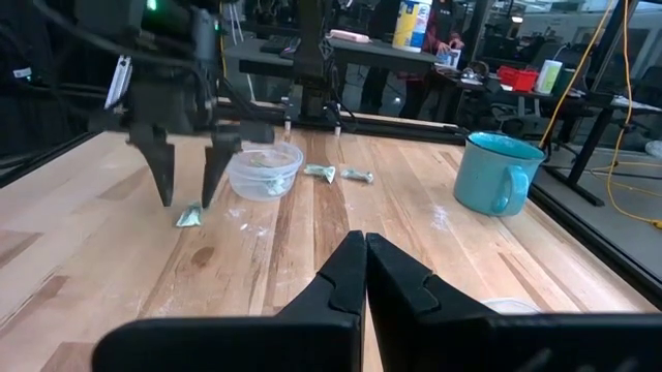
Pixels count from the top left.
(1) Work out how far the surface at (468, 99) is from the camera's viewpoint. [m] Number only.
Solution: 2.87
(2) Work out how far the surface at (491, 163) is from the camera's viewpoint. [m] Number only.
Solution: 0.45
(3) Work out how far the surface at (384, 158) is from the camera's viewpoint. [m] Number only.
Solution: 0.63
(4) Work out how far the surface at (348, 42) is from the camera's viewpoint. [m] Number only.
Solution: 1.26
